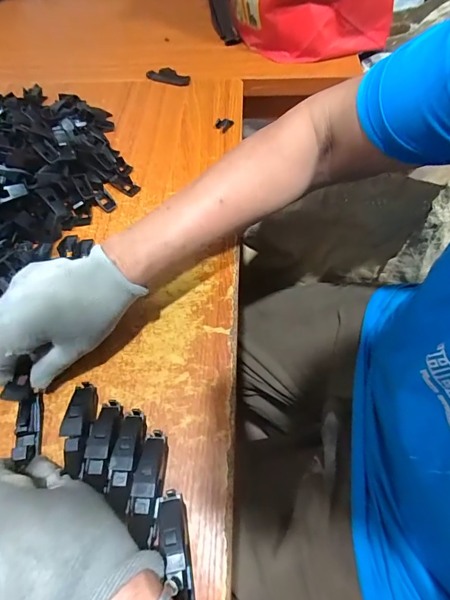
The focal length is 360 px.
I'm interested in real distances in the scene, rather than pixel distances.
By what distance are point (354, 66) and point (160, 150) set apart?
0.41m

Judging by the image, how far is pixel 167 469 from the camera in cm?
29.9

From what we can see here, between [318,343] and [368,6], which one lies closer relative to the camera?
[318,343]

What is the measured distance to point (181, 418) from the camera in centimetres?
31.7

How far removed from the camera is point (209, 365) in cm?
33.9

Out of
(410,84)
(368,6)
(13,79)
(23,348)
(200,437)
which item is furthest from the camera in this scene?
(13,79)

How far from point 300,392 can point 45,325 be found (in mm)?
315

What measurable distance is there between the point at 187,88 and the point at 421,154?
1.438 feet

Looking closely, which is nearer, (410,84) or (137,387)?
(410,84)

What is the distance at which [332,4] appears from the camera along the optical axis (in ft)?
1.76

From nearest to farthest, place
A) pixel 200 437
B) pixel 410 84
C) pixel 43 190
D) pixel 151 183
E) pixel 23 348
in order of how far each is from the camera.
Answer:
pixel 410 84, pixel 23 348, pixel 200 437, pixel 43 190, pixel 151 183

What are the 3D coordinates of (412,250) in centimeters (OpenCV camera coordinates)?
(25.7, -7.0, 49.1)

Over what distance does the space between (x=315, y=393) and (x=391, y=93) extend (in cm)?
33.4

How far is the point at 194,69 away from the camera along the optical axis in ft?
1.95

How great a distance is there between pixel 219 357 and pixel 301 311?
194mm

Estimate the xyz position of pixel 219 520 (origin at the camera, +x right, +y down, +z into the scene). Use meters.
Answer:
(-0.004, 0.161, 0.282)

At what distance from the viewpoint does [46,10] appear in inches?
30.64

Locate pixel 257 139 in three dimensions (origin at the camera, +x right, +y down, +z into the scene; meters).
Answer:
(0.029, -0.145, 0.312)

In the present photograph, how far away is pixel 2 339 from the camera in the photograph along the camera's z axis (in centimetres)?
26.9

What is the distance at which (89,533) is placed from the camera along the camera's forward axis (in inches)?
8.95

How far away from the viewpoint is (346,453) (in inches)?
15.16

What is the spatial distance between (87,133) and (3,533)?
0.44 m

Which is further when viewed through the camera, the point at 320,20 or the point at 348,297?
the point at 320,20
